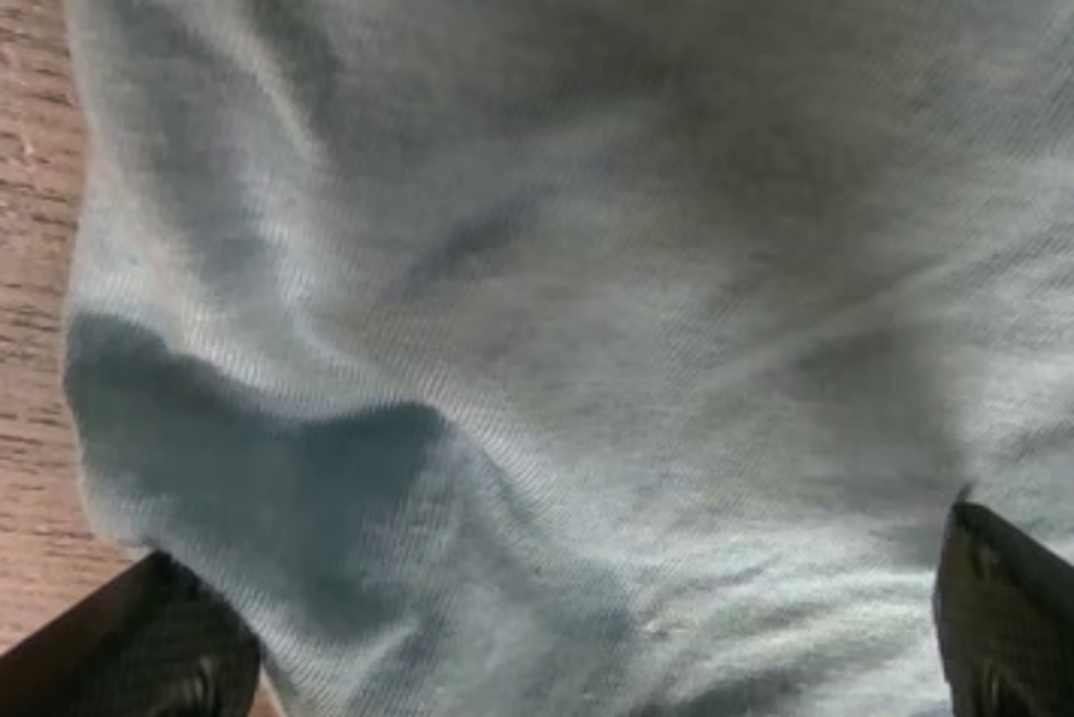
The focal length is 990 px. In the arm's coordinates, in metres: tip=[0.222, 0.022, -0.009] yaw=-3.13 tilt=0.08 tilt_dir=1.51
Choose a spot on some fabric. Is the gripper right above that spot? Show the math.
Fabric: pixel (827, 89)
Going straight down, the gripper lands at: (595, 549)
Offset right in the image ≈ 0.017 m
Offset up in the image ≈ 0.050 m
Image right, in the arm's axes = (cos(yaw), sin(yaw)) = (cos(-3.13), sin(-3.13)) = (-1.000, -0.012)
Image up, in the arm's axes = (-sin(yaw), cos(yaw)) = (0.012, -1.000)
Move = offset right * image right + offset up * image up = 0.017 * (-1.000, -0.012) + 0.050 * (0.012, -1.000) = (-0.016, -0.050) m
Goal = tip + move = (0.222, 0.022) + (-0.016, -0.050) = (0.206, -0.028) m
Distance to move = sqrt((-0.016)^2 + (-0.050)^2) = 0.052 m
Lined up (within 0.02 m)? 0.052 >= 0.02, so no
